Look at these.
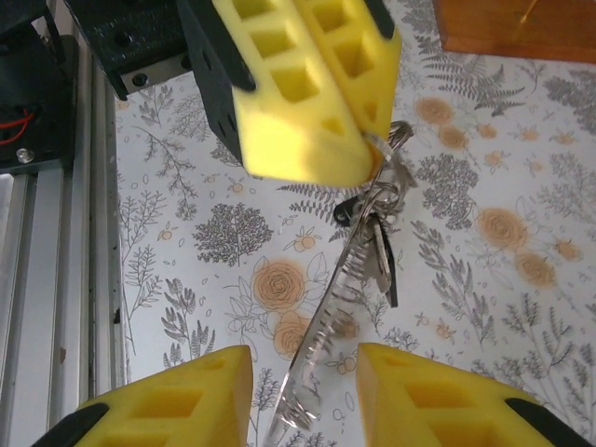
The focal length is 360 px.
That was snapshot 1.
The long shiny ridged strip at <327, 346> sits 25 centimetres from the camera.
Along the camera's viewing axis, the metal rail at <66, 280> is 27 centimetres out.
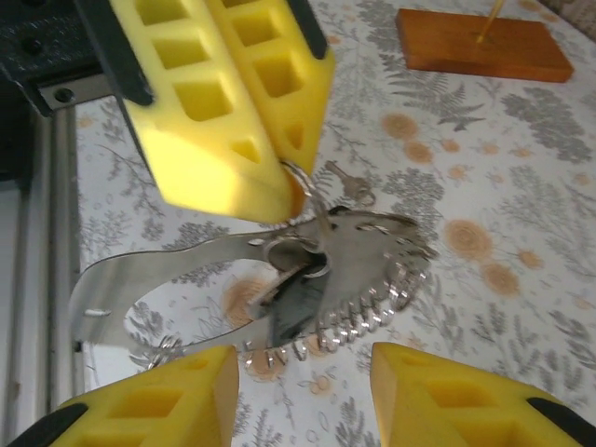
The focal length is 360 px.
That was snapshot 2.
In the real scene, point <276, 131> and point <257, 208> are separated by 2 centimetres, point to point.
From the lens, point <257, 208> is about 9 centimetres away.
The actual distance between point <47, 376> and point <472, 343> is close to 30 centimetres.
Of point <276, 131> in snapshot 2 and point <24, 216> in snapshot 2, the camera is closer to point <276, 131> in snapshot 2.
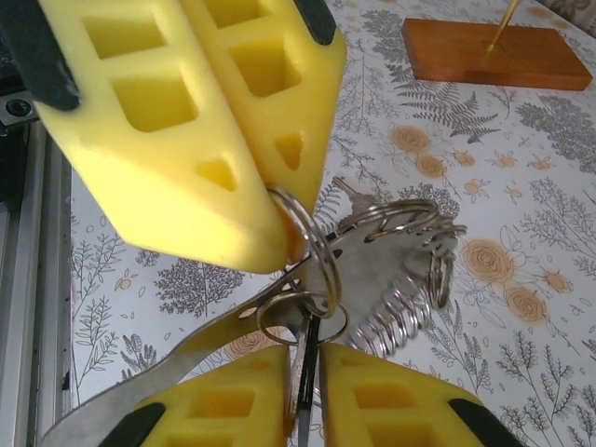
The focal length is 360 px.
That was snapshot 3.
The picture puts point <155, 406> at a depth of 6 centimetres.
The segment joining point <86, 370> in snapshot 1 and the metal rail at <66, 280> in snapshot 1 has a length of 7 centimetres.
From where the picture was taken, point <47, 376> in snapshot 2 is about 24 centimetres away.
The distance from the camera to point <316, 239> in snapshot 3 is 6 centimetres.
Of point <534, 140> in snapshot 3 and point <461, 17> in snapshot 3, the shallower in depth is point <534, 140> in snapshot 3.
